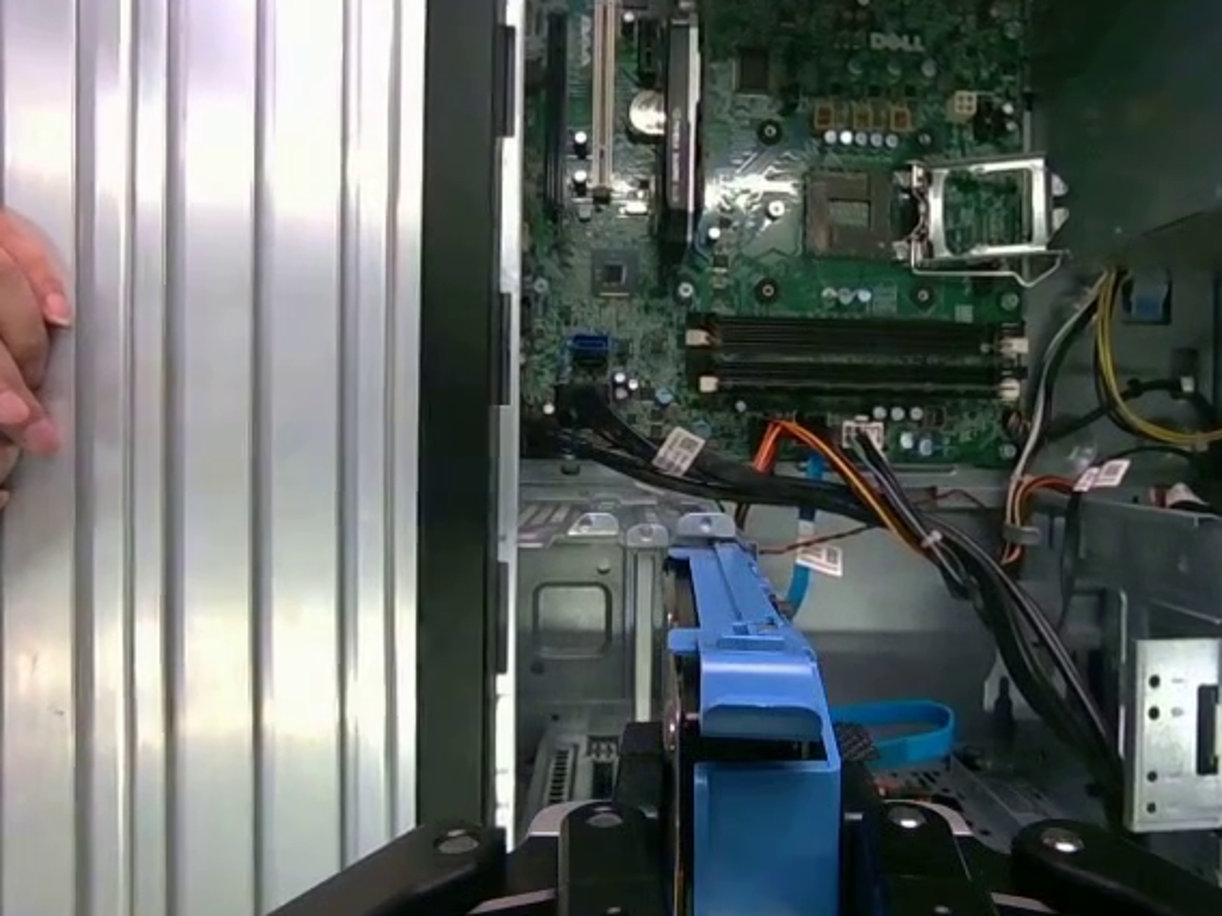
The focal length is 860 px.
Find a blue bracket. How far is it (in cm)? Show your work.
Position in the image: (768, 815)
Endpoints: (700, 732), (828, 721)
Apparent span = √((828 - 700)² + (732 - 721)²) = 128 px
Physical span ≈ 1.8 cm
Depth = focal length · physical span / apparent span = 860 · 1.8 / 128 = 12.1 cm
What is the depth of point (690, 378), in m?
0.394
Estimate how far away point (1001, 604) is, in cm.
33.4
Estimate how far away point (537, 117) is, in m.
0.392
